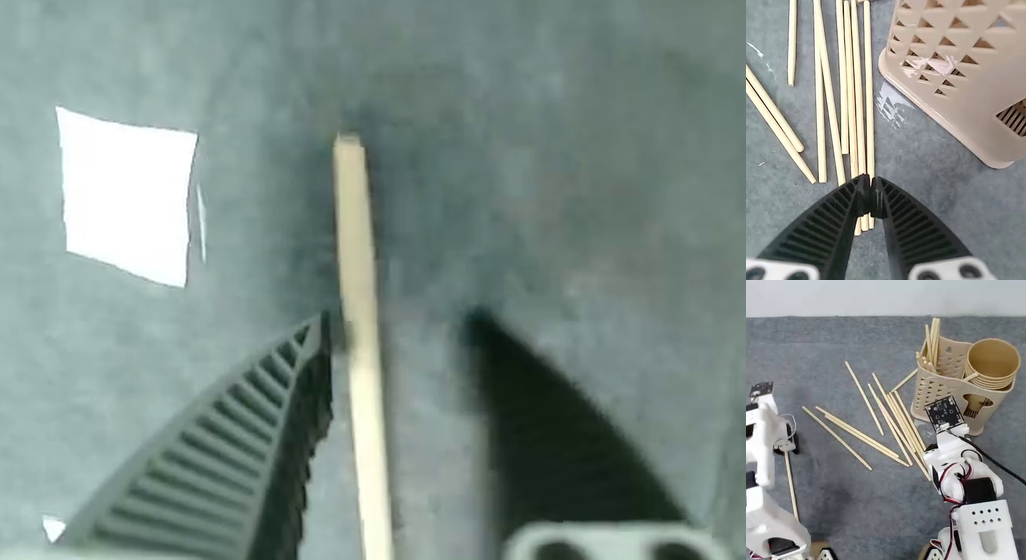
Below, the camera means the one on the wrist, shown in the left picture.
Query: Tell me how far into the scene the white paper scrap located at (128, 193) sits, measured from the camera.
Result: Around 4.1 inches.
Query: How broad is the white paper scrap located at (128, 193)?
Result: Maybe 0.8 inches.
